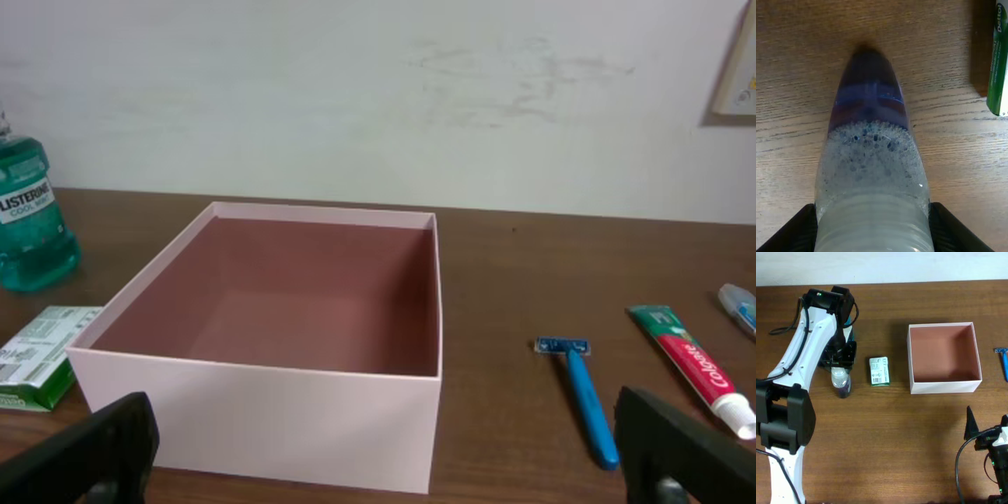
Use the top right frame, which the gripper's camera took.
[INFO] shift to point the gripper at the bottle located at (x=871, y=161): 0 mm left and 27 mm up.
